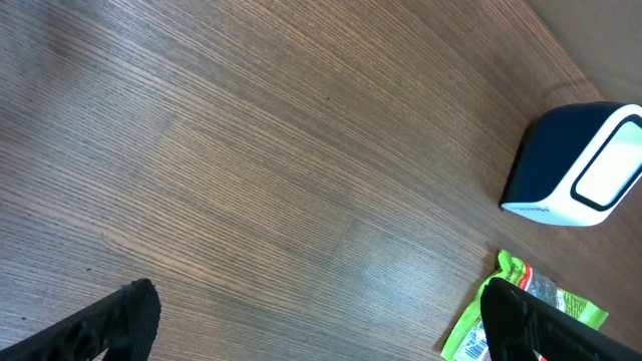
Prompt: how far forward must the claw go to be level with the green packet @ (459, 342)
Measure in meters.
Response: 0.158

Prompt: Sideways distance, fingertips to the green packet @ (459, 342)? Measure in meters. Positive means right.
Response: +0.144

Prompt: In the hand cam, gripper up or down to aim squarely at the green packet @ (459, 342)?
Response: down

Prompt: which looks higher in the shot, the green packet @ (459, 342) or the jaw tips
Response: the jaw tips

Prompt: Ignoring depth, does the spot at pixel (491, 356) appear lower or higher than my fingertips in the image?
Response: lower

